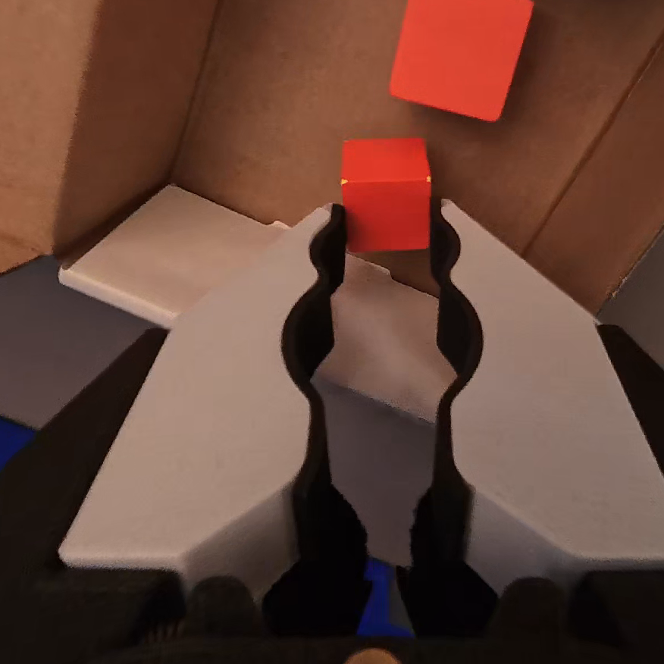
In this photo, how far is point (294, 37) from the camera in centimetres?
14.7

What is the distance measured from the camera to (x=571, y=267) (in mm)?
136

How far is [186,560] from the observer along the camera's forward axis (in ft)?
0.23

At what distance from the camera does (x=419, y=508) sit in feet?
0.78

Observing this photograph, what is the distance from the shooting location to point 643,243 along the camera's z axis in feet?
0.35

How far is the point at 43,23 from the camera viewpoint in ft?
0.34

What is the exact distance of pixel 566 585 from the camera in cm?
6.5

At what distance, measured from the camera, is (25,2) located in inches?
4.07

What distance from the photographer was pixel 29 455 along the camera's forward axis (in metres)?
0.08
